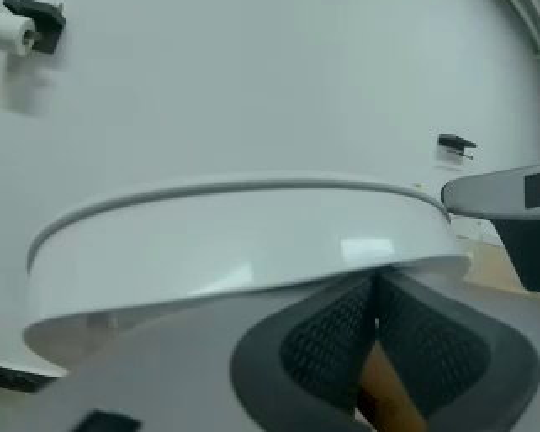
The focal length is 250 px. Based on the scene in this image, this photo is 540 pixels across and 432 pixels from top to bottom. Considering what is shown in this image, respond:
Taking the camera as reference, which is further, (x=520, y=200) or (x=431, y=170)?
(x=431, y=170)

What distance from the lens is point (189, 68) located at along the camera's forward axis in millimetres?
671

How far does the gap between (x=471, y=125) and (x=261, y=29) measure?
1.376 m

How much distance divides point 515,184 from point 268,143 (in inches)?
29.38

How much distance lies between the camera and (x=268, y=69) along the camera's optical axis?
0.734 meters

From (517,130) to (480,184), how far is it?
8.149ft

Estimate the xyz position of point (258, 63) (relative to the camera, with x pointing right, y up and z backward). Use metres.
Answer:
(-0.064, 0.461, -0.720)

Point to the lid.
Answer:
(239, 241)

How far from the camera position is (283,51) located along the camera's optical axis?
73.0 cm

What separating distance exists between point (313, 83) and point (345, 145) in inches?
10.29

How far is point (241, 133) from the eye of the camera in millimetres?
767

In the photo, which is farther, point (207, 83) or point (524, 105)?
point (524, 105)

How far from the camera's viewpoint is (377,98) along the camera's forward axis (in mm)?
889

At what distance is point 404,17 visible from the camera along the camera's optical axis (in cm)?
82.2

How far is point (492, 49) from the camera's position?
1095 mm

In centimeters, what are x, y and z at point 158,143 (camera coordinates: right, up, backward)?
(-31.1, 17.9, -70.7)

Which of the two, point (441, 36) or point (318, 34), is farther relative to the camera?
point (441, 36)

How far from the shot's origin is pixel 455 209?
0.469 feet
